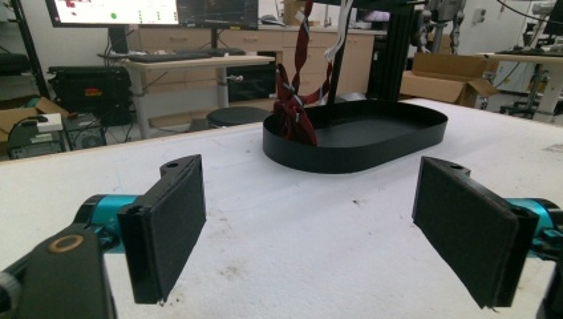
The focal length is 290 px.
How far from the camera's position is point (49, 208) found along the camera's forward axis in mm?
236

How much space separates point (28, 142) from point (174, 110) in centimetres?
82.7

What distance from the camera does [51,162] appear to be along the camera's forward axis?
31.5 cm

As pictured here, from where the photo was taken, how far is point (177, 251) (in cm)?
7.8

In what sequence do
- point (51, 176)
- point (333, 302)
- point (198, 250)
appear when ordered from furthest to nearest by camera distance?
point (51, 176) → point (198, 250) → point (333, 302)

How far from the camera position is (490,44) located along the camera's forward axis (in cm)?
372.9

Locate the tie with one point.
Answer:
(292, 113)

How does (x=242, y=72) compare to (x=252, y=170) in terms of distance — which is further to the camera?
(x=242, y=72)

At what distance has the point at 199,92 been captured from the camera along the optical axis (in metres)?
1.942

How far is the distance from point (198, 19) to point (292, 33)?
4.633ft

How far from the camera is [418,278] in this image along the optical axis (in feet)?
0.578

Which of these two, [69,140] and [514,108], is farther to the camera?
[514,108]

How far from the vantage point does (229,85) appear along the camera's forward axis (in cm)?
267.7

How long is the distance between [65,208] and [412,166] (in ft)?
1.121

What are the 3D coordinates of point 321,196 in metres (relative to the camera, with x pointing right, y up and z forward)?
(0.037, -0.033, 0.264)

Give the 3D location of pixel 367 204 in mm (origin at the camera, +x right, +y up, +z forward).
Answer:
(75, -39, 253)

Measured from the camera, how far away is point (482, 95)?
1.826m
